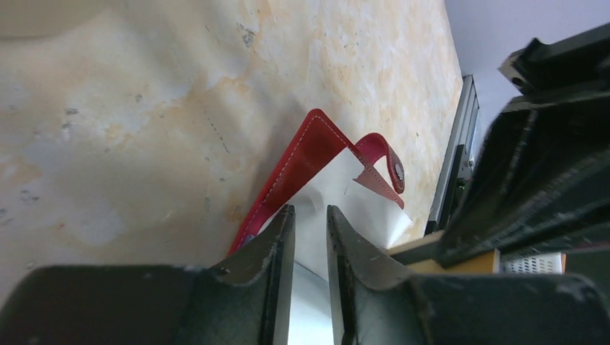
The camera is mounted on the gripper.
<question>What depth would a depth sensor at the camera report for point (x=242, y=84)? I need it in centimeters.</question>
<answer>It's about 15.4 cm away.</answer>
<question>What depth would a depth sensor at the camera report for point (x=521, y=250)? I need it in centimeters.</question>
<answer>It's about 12.4 cm away.</answer>
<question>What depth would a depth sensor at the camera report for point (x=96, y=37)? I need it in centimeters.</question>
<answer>It's about 10.4 cm away.</answer>
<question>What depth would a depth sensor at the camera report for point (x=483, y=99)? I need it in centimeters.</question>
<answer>It's about 64.7 cm away.</answer>
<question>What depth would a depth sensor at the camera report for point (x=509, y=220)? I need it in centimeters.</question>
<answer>It's about 12.1 cm away.</answer>
